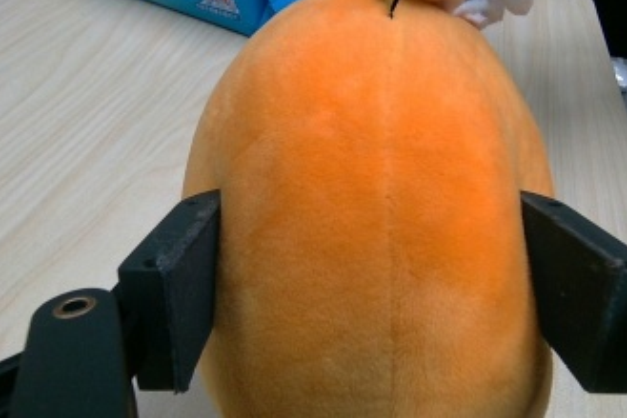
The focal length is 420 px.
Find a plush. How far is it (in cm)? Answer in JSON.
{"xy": [366, 151], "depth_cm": 7.0}
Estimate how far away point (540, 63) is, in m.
0.294
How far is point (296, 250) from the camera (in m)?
0.068
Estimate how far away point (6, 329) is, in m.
0.155
